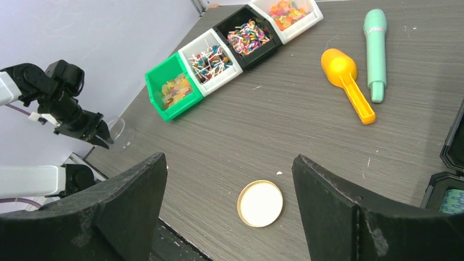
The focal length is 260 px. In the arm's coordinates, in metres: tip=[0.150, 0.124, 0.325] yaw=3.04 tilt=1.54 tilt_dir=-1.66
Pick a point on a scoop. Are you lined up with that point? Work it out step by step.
Scoop: at (338, 63)
Where the gripper would land if lowered straight down: (320, 259)
Gap right in the picture ~ 0.112 m
Gap up in the picture ~ 0.341 m
Picture right, in the arm's axes = (cos(yaw), sin(yaw)) = (cos(3.04), sin(3.04)) = (-0.995, 0.101)
Picture up, in the arm's axes = (-sin(yaw), cos(yaw)) = (-0.101, -0.995)
Move = gap right * picture right + gap up * picture up = 0.112 * (-0.995, 0.101) + 0.341 * (-0.101, -0.995) = (-0.146, -0.328) m
Target = tip + move = (0.150, 0.124) + (-0.146, -0.328) = (0.004, -0.204) m
Distance to move = sqrt((-0.146)**2 + (-0.328)**2) = 0.359 m
Lined up (within 0.02 m)? 0.359 >= 0.02, so no
